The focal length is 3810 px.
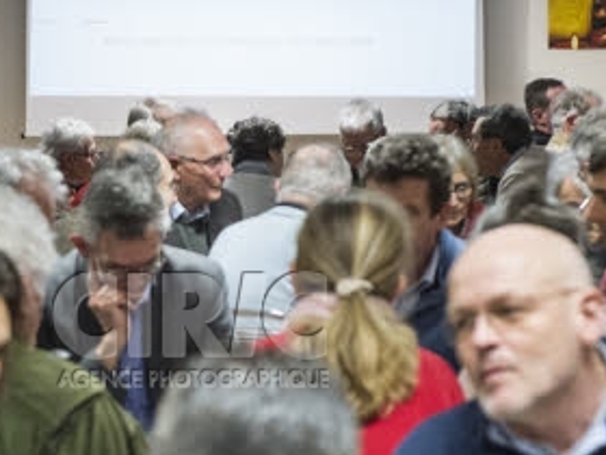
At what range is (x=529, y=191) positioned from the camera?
7712mm

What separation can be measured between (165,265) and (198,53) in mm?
15462

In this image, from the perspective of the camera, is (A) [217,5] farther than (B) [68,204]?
Yes

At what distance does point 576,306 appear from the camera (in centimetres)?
487

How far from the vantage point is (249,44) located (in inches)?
935

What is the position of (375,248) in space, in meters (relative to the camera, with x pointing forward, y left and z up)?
(6.60, -0.13, -0.04)

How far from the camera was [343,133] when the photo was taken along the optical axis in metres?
15.7

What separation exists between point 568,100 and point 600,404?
34.4 feet

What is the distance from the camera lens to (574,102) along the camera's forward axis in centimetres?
1524

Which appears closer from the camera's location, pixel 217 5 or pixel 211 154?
pixel 211 154

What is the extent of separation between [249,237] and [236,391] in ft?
20.5

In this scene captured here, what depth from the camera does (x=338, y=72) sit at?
23710 millimetres

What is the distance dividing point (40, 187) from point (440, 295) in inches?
62.0

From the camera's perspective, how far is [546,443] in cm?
482

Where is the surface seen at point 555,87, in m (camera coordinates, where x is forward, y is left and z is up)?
(19.08, -1.26, 0.70)

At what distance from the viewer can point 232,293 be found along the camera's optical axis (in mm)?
9297

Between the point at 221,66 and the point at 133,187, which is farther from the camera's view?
the point at 221,66

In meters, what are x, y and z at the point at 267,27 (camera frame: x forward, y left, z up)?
(23.72, 0.22, 1.24)

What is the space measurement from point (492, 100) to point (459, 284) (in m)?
19.3

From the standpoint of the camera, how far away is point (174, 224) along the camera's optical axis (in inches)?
468

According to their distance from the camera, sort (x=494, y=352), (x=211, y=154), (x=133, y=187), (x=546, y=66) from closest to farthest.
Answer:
(x=494, y=352), (x=133, y=187), (x=211, y=154), (x=546, y=66)

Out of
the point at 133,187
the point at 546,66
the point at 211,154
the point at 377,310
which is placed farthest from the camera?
the point at 546,66

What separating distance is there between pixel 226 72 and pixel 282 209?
46.1 ft
